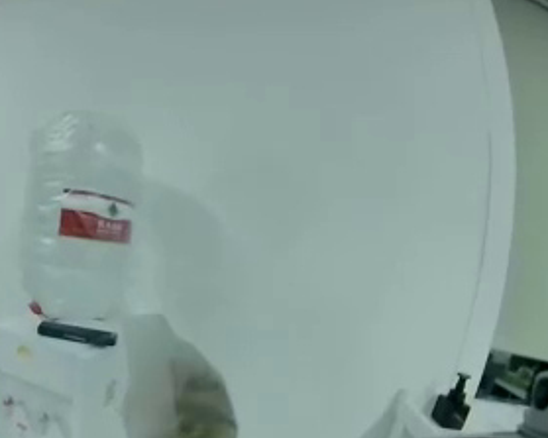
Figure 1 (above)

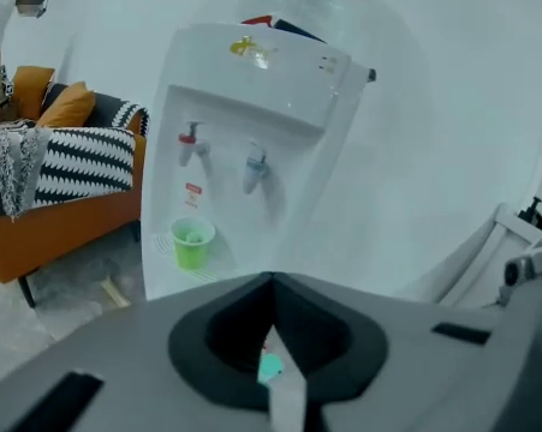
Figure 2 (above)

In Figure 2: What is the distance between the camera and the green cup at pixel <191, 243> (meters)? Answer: 0.271 m
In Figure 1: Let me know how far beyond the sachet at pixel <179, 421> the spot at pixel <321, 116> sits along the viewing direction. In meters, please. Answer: 0.805 m
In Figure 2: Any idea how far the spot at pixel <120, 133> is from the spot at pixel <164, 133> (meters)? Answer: 0.449 m
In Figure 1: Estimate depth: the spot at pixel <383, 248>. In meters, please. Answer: 0.800 m
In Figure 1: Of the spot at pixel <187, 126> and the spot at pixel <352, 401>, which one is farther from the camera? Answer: the spot at pixel <187, 126>
